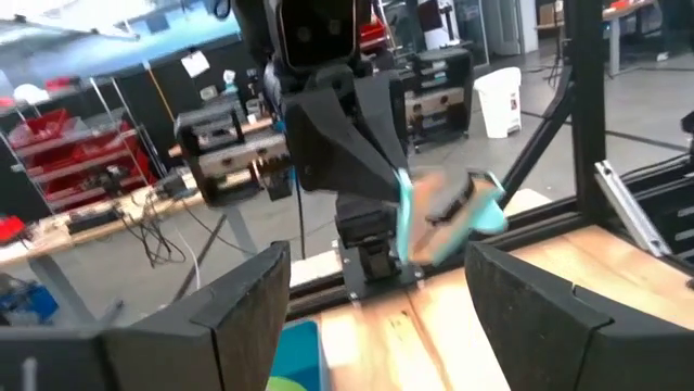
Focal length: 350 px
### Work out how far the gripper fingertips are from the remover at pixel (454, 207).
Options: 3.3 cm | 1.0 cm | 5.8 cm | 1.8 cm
5.8 cm

